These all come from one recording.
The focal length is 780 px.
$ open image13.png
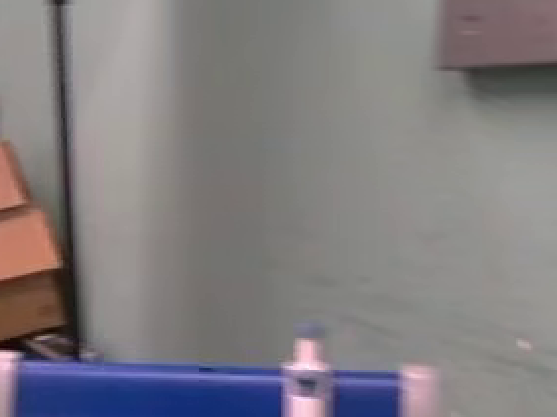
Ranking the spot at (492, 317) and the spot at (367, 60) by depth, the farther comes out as the spot at (367, 60).
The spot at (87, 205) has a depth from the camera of 178.2 cm.
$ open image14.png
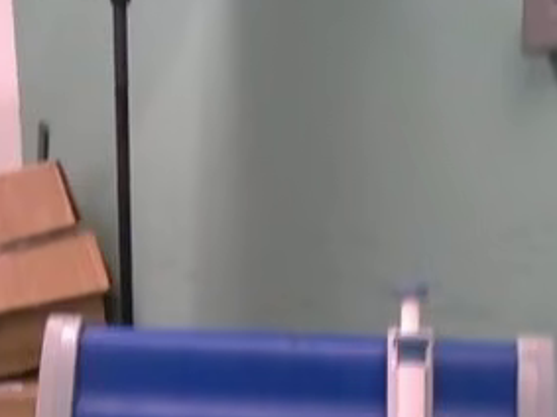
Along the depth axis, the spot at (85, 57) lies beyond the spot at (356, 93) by 92.1 cm.
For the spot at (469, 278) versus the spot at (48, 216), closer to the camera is the spot at (469, 278).
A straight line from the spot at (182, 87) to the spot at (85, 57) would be 57.1 cm long.
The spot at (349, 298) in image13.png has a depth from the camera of 105.3 cm.
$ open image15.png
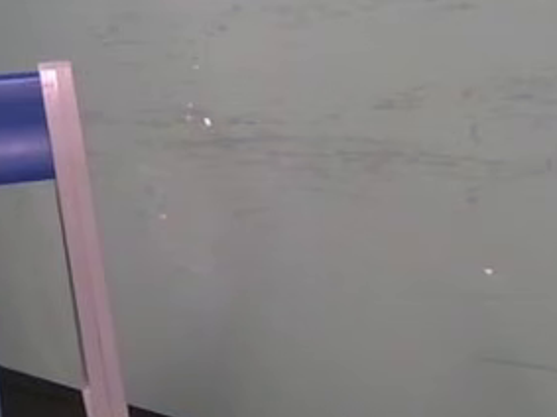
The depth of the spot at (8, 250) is 113.5 cm.
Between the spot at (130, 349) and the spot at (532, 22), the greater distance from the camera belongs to the spot at (130, 349).
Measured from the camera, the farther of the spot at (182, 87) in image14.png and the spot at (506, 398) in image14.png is the spot at (182, 87) in image14.png.
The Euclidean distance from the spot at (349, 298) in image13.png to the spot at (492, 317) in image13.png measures 24.3 cm.
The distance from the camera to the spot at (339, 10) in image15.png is 74.8 cm.
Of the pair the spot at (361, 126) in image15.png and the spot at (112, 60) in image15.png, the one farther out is the spot at (112, 60) in image15.png.
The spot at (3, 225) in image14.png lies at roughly 171.4 cm from the camera.
